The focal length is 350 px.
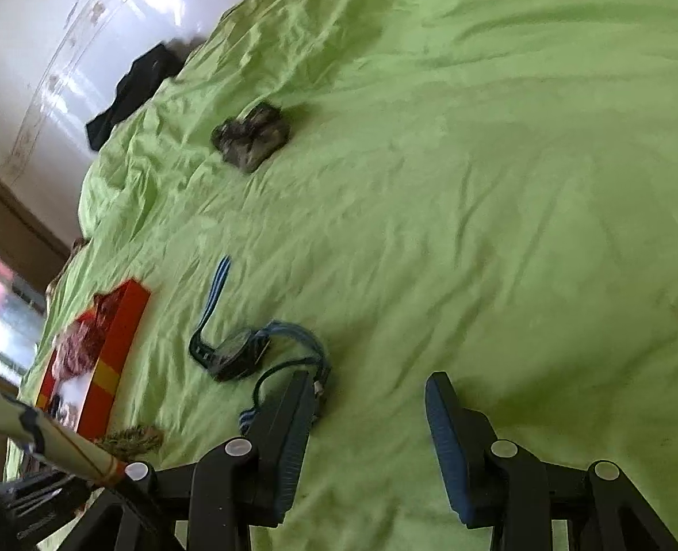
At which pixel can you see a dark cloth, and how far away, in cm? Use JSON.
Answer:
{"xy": [139, 91], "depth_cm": 62.9}

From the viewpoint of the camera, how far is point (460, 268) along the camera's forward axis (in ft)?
0.501

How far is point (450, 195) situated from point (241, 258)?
0.563 ft

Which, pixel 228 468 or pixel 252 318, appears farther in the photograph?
pixel 252 318

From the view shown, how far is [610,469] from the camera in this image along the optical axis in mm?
56

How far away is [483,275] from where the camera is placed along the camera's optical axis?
14.2 cm

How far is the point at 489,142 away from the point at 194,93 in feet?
1.607

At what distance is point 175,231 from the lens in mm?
432

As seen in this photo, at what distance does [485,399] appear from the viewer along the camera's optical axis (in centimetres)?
11.0

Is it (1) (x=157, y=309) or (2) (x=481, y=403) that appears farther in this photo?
(1) (x=157, y=309)

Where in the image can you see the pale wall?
(30, 7)

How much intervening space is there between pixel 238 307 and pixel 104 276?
47.7 centimetres

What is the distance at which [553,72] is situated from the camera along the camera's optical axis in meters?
0.192

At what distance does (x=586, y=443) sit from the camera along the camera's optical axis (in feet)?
0.263

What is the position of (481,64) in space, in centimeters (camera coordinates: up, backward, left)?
(18.5, -24.9, -11.9)

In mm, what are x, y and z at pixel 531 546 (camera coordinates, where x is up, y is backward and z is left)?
(-48, -42, -33)

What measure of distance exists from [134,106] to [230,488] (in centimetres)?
83.4

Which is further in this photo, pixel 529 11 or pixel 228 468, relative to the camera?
pixel 529 11

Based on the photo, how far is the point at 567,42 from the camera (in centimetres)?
19.1
